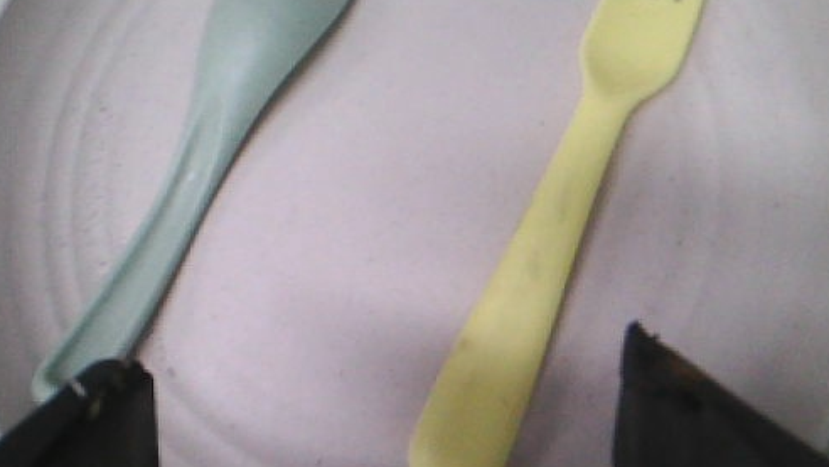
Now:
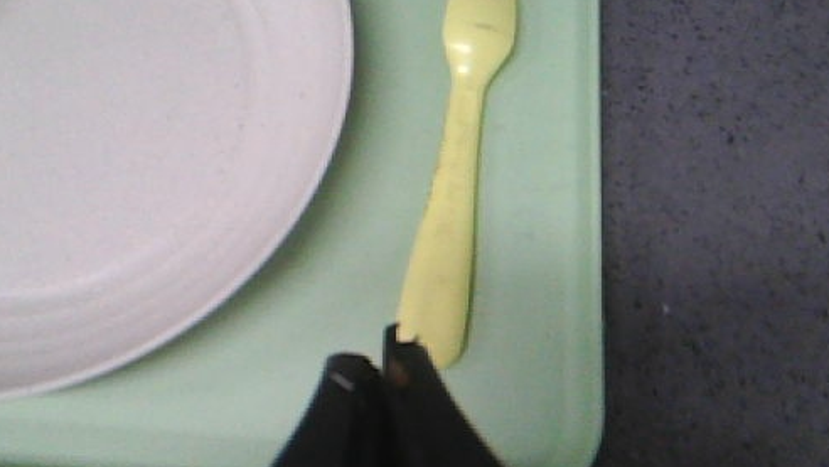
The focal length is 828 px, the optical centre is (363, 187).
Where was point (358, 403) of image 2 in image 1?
on the gripper
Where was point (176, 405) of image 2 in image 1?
out of view
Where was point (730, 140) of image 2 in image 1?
out of view
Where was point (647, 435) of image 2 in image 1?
out of view
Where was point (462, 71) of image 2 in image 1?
out of view
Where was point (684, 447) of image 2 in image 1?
out of view
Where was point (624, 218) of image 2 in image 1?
out of view
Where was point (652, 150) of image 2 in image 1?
out of view
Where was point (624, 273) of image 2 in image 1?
out of view
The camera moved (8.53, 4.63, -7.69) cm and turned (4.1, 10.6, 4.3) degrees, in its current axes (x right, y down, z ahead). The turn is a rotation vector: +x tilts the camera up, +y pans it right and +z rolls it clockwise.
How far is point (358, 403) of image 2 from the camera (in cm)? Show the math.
Match in image 1: it moves with the camera, so can't triangulate
Depth by eye: about 9.6 cm
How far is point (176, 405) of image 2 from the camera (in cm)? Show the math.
Match in image 1: out of view, so can't triangulate
Depth by eye: about 26.0 cm
